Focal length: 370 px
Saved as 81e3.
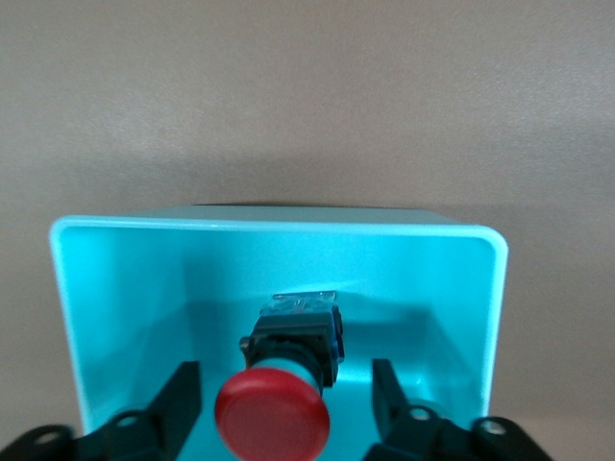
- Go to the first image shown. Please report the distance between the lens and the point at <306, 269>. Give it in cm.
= 18.5
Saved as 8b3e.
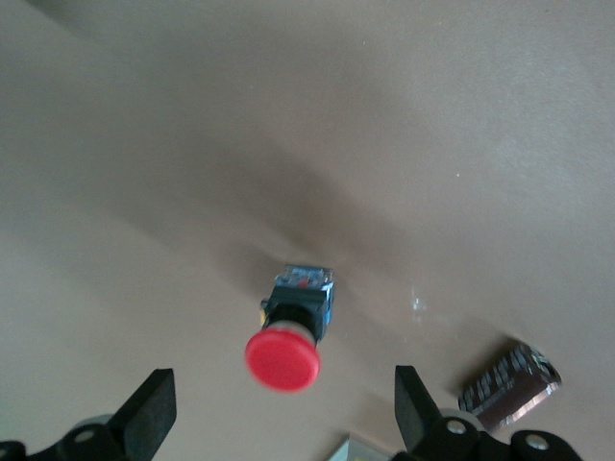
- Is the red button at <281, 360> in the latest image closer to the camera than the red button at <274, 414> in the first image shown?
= no
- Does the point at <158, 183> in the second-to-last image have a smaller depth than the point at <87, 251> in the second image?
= yes
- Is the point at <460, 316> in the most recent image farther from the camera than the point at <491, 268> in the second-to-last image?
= yes
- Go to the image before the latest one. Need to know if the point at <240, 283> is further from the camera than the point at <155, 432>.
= yes
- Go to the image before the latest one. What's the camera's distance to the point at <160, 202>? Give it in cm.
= 18.9
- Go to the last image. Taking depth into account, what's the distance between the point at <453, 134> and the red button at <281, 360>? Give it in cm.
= 14.8
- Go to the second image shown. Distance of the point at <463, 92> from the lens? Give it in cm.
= 18.9
